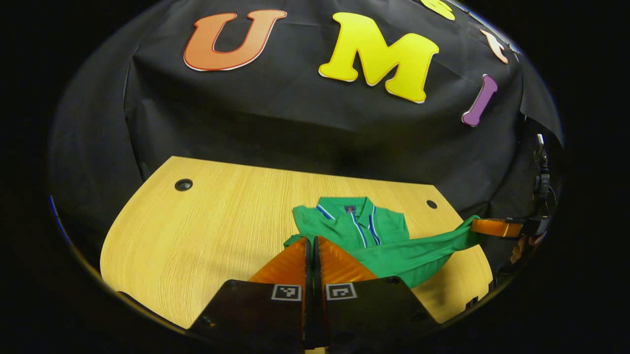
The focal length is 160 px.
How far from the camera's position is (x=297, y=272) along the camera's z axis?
8.4cm

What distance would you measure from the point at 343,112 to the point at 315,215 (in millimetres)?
303

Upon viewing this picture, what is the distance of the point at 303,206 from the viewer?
340 mm

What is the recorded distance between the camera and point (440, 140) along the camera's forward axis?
0.407m

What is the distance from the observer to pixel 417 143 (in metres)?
0.429

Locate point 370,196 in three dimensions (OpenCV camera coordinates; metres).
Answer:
(0.163, 0.060, 0.431)

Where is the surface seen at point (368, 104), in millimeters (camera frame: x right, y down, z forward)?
(146, -227, 361)

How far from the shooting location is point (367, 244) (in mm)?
281

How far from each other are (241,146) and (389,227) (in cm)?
46.6

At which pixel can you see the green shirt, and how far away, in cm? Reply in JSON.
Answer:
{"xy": [366, 231], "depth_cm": 31.3}

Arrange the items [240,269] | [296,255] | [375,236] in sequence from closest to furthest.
[296,255]
[240,269]
[375,236]

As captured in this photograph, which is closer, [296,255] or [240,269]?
[296,255]

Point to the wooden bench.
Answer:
(206, 231)

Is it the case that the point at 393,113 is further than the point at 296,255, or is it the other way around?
the point at 393,113

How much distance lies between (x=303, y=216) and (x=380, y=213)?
19.8cm

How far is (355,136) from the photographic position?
1.376ft

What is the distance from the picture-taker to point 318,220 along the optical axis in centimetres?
32.0

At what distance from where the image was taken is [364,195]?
1.402ft

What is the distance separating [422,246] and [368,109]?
41.1 cm
